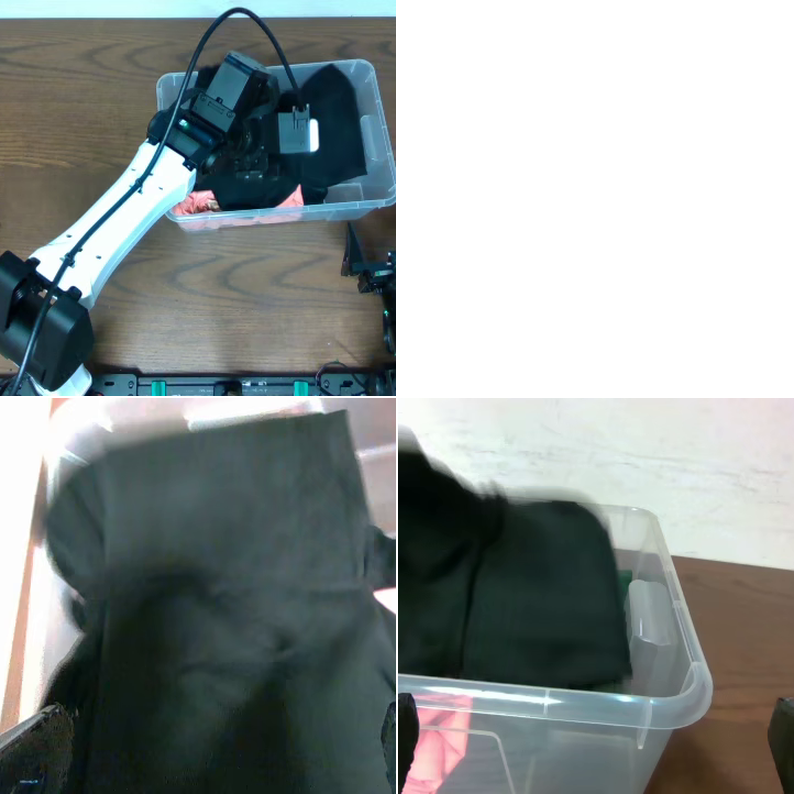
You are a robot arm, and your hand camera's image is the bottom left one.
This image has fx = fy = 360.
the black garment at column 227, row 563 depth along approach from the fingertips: 6 inches
